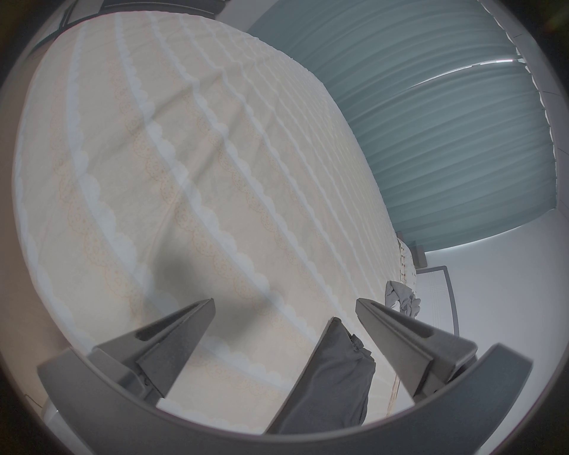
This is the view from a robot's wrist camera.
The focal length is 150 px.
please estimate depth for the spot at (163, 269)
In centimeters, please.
9.7 cm

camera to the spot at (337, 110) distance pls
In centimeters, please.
83.8 cm

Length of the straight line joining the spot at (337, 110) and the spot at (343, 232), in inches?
37.9 in

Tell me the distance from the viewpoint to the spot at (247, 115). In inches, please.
8.0 in

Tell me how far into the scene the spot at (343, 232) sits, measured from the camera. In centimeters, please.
33.5 cm

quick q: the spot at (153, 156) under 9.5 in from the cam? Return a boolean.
true

